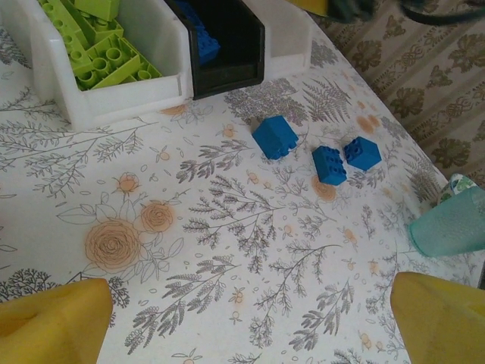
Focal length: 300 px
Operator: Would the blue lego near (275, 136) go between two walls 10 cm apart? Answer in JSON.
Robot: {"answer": true}
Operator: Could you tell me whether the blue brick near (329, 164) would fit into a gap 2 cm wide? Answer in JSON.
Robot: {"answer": false}
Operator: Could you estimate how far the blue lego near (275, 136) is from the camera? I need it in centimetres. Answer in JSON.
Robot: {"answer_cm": 34.0}
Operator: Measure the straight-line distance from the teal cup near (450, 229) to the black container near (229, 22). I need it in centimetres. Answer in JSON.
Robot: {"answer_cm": 38.5}
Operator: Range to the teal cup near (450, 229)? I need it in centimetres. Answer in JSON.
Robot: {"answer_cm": 37.2}
